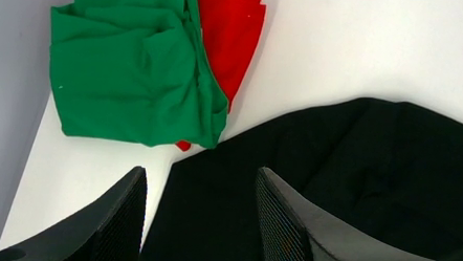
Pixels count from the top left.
required lateral move for the red t-shirt seen at (x=229, y=6): right
the green t-shirt seen at (x=130, y=53) left-right relation to gripper: left
